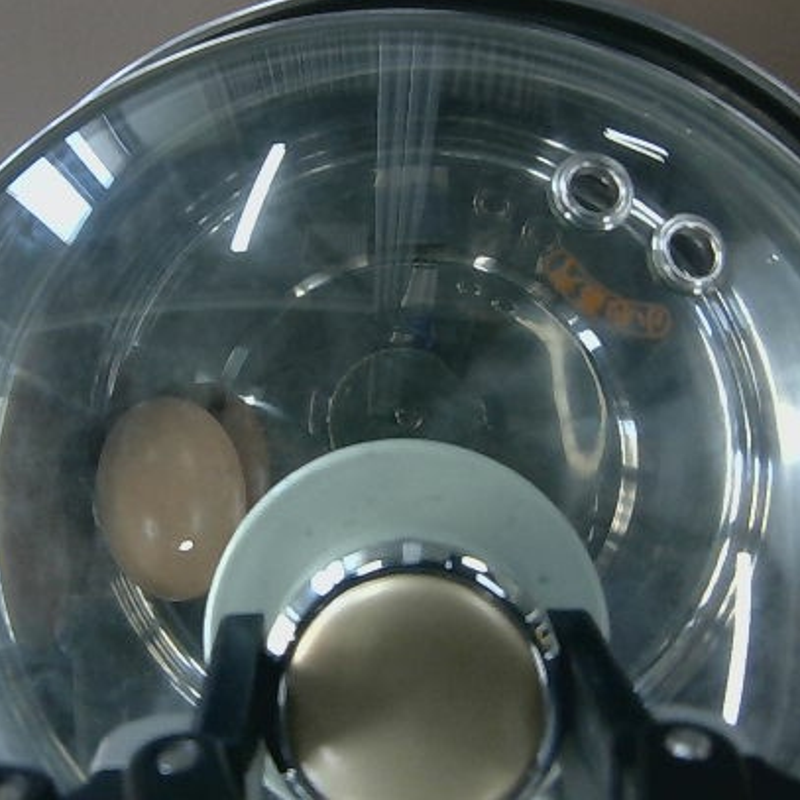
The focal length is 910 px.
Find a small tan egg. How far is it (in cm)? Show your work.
Location: (170, 490)
Edges: (129, 574), (206, 411)
Apparent size = sqrt((206 - 129)^2 + (574 - 411)^2) = 180 px
True size: about 5.2 cm
Depth = focal length * true size / apparent size = 910 * 5.2 / 180 = 26.3 cm
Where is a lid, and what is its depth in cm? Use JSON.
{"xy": [515, 293], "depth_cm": 27.1}
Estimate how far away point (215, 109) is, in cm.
20.0
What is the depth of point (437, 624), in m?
0.139
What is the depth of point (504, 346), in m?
0.278
